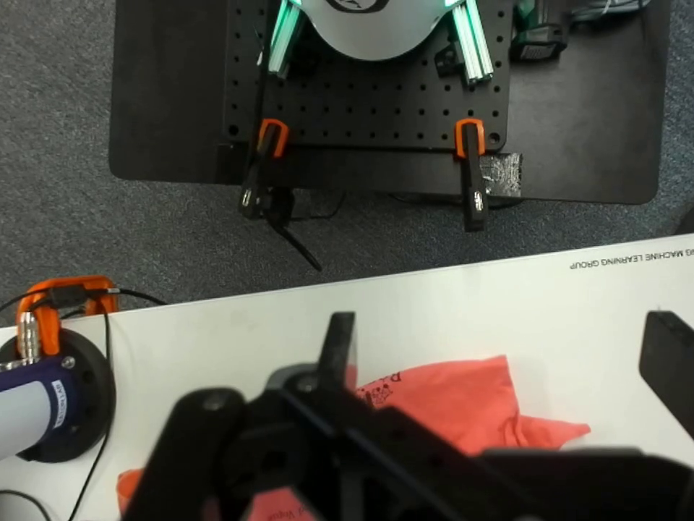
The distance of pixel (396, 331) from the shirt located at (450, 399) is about 9.3 cm.
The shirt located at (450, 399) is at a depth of 55.2 cm.
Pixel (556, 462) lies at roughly 9.1 cm from the camera.
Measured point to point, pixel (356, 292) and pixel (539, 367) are 21.7 cm apart.
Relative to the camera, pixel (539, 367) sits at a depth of 55.7 cm.
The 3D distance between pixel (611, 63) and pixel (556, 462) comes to 54.9 cm.
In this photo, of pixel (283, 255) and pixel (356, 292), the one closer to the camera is pixel (356, 292).
